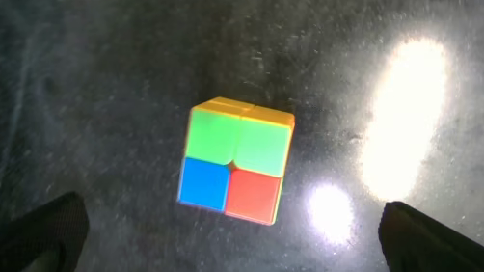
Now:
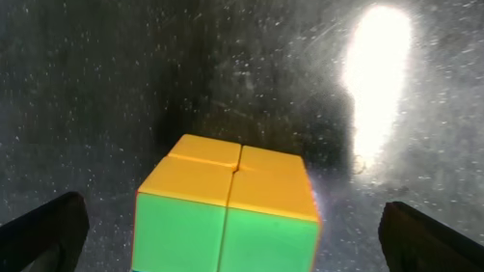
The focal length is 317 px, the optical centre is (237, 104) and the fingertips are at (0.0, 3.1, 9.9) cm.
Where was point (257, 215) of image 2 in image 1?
[258, 124]
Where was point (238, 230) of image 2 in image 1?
[247, 132]
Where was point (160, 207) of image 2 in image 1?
[204, 117]
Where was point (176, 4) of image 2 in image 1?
[217, 14]
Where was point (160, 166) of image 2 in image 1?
[204, 103]
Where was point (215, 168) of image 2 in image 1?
[236, 108]
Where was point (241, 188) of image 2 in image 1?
[250, 113]
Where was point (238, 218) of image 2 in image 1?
[247, 126]
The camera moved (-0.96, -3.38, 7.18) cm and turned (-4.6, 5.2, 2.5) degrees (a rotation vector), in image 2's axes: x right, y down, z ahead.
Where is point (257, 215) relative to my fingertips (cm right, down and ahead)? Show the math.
Match in image 1: (258, 124)
Lens distortion: small
Corrected for the turn = (258, 124) rotated by (4.6, -5.2, -2.5) degrees = (229, 98)
Shift in y = 98 - 215 = -117 px
Pixels from centre = 98 - 104 = -6 px
Depth = (focal length * move down - pixels from centre * move ahead) / shift = (317 * (-3.38) - (-6) * 7.18) / (-117) = (-1071.46 - (-43.08)) / (-117) = -1028.38 / (-117) = 8.8 cm
Right of the camera = (x - centre x) * depth / focal length = (257 - 237) * 8.8 / 317 = 0.6 cm
Down from the camera = (y - centre y) * depth / focal length = (215 - 104) * 8.8 / 317 = 3.1 cm
From the fingertips = (right, down, depth) - fingertips = (0.6, 3.1, 8.8) - (0.0, 3.1, 9.9) = (0.6, 0.0, -1.1) cm
Is that point where the fingertips would close? yes
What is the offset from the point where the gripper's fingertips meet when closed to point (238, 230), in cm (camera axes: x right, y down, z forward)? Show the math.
Match in image 1: (247, 132)
Lens distortion: small
Corrected for the turn = (247, 132) rotated by (4.6, -5.2, -2.5) degrees = (219, 107)
Shift in y = 107 - 230 = -123 px
Pixels from centre = 107 - 104 = 3 px
Depth = (focal length * move down - pixels from centre * move ahead) / shift = (317 * (-3.38) - 3 * 7.18) / (-123) = (-1071.46 - 21.54) / (-123) = -1093 / (-123) = 8.9 cm
Right of the camera = (x - centre x) * depth / focal length = (238 - 237) * 8.9 / 317 = 0.0 cm
Down from the camera = (y - centre y) * depth / focal length = (230 - 104) * 8.9 / 317 = 3.5 cm
From the fingertips = (right, down, depth) - fingertips = (0.0, 3.5, 8.9) - (0.0, 3.1, 9.9) = (0.0, 0.4, -1.0) cm
Is that point where the fingertips would close? yes
